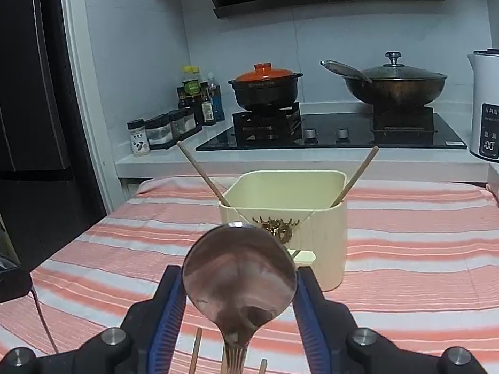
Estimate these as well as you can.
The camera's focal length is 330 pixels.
To pick up the pot located at (262, 90), how wide is it across (inches)? Digits only. 8.0
Please compute the straight-line distance between the cream plastic bin located at (310, 189) and the pot located at (262, 90). Report lengths in inches. Digits only. 22.2
Depth comparison between the cream plastic bin located at (310, 189) and the chopstick located at (194, 360): which is farther? cream plastic bin
